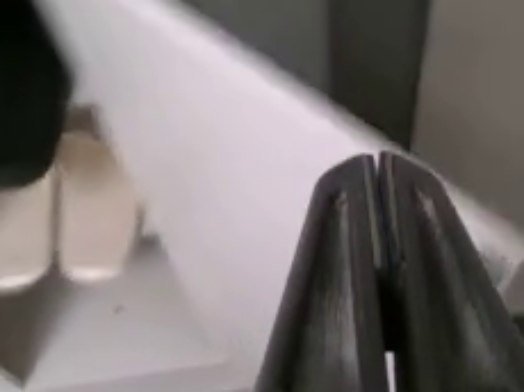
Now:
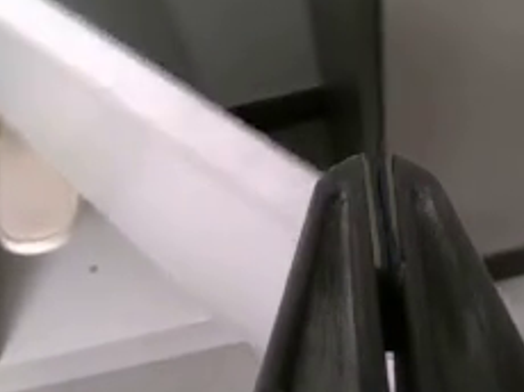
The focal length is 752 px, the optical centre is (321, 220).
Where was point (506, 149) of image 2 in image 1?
[496, 219]
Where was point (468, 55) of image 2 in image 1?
[474, 137]
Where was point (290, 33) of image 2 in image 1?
hidden
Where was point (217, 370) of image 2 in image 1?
out of view
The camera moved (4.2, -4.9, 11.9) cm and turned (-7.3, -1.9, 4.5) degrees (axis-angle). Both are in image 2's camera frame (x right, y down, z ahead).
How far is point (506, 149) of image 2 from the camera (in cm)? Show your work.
Match in image 1: (496, 219)
Lens distortion: small
Without the rotation = (496, 219) rotated by (7.3, 1.9, -4.5) degrees = (520, 107)
Shift in y = 107 - 149 = -42 px
Pixels from centre = 107 - 220 = -113 px
Depth = (focal length * move down - pixels from centre * move ahead) / shift = (752 * (-4.9) - (-113) * 11.9) / (-42) = (-3684.8 - (-1344.7)) / (-42) = -2340.1 / (-42) = 55.7 cm
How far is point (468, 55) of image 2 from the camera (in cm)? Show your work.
Match in image 1: (474, 137)
Lens distortion: small
Without the rotation = (474, 137) rotated by (7.3, 1.9, -4.5) degrees = (493, 24)
Shift in y = 24 - 55 = -31 px
Pixels from centre = 24 - 220 = -196 px
Depth = (focal length * move down - pixels from centre * move ahead) / shift = (752 * (-4.9) - (-196) * 11.9) / (-31) = (-3684.8 - (-2332.4)) / (-31) = -1352.4 / (-31) = 43.6 cm
